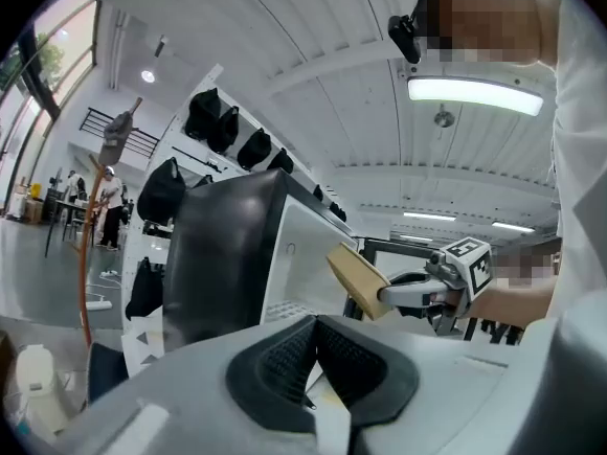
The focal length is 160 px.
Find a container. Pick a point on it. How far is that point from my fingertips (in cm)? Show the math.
Where the fingertips would meet: at (326, 311), depth ~ 11.0 cm
Container: at (357, 280), depth ~ 25.4 cm
Ahead = object depth - fingertip depth = 25.4 - 11.0 = 14.4 cm
Right of the fingertips ~ 6.2 cm
Down from the fingertips ~ 1.7 cm
Total distance = sqrt(ahead**2 + right**2 + down**2) = sqrt(14.4**2 + 6.2**2 + 1.7**2) = 15.8 cm
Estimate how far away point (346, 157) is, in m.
2.600
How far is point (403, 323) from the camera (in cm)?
42.1
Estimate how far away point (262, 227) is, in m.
0.156
